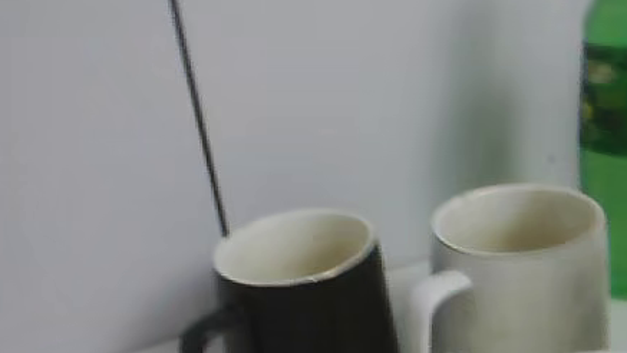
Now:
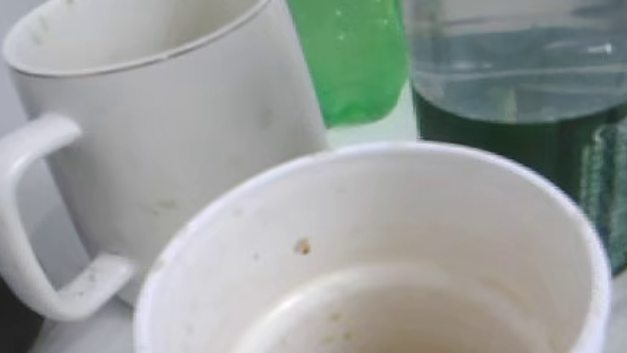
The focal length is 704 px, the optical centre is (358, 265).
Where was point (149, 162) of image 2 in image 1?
[502, 309]
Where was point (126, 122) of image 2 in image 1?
[497, 284]
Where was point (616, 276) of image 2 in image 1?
out of view
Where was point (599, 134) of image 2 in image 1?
out of view
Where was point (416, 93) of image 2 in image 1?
out of view
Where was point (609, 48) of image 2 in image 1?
out of view
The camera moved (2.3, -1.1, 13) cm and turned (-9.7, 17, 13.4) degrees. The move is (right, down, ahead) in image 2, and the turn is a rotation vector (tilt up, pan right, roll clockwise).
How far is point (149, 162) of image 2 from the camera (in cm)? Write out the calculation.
Match in image 1: (502, 309)
Lens distortion: small
Corrected for the turn = (502, 309) rotated by (9.7, -17, -13.4) degrees = (285, 180)
Disparity in x = 285 - 149 = 136 px
Pixels from centre = 285 - 358 = -73 px
Depth = (focal length * move right - pixels from centre * move ahead) / disparity = (704 * 2.3 - (-73) * 13) / 136 = (1619.2 - (-949)) / 136 = 2568.2 / 136 = 18.9 cm
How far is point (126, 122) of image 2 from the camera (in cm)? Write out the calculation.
Match in image 1: (497, 284)
Lens distortion: small
Corrected for the turn = (497, 284) rotated by (9.7, -17, -13.4) degrees = (274, 157)
Disparity in x = 274 - 126 = 148 px
Pixels from centre = 274 - 358 = -84 px
Depth = (focal length * move right - pixels from centre * move ahead) / disparity = (704 * 2.3 - (-84) * 13) / 148 = (1619.2 - (-1092)) / 148 = 2711.2 / 148 = 18.3 cm
